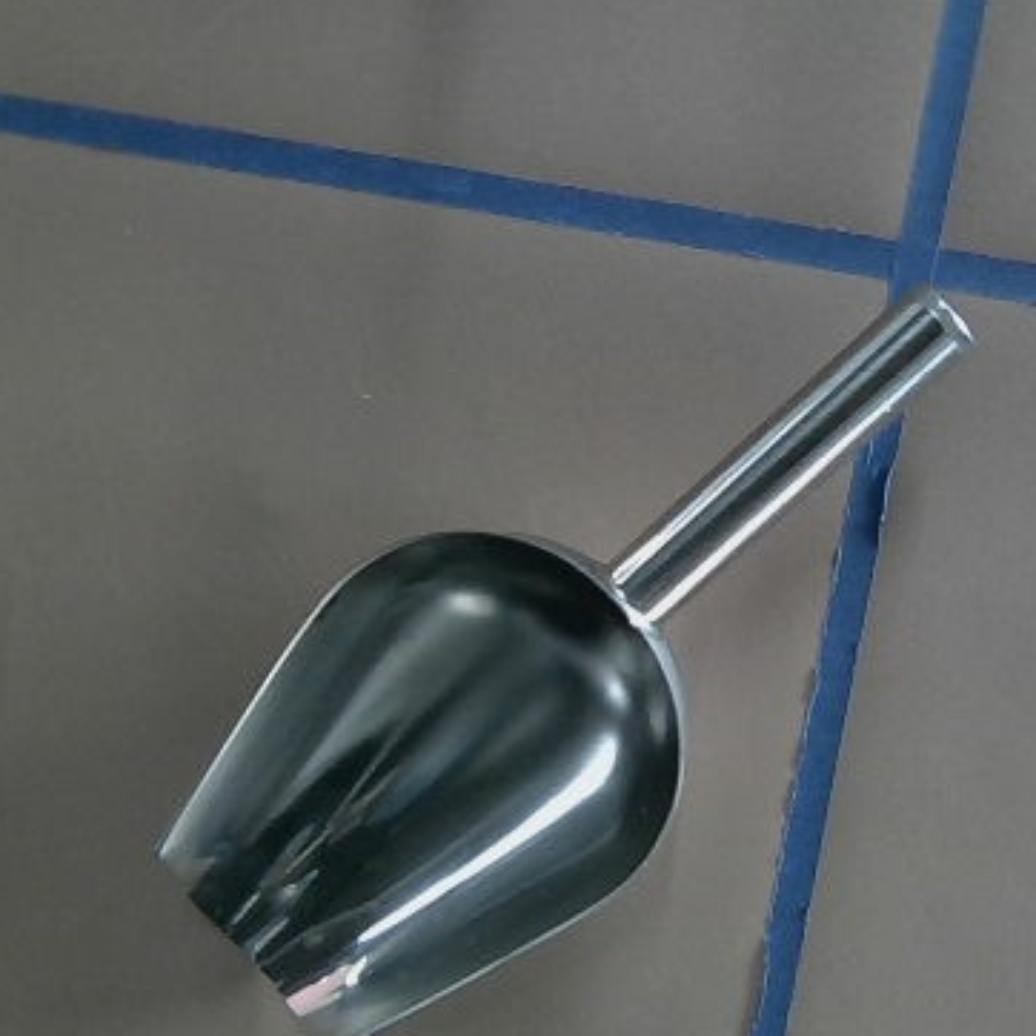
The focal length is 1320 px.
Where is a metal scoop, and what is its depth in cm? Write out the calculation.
Pixel: (447, 771)
Opposite edges: (253, 960), (914, 298)
Size in pixels = sqrt((914 - 253)^2 + (960 - 298)^2) = 936 px
Real size: about 23.5 cm
Distance from the camera = focal length * real size / size in pixels = 1320 * 23.5 / 936 = 33.1 cm
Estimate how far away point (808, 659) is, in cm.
34.1
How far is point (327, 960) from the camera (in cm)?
34.0
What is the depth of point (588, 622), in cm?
30.4
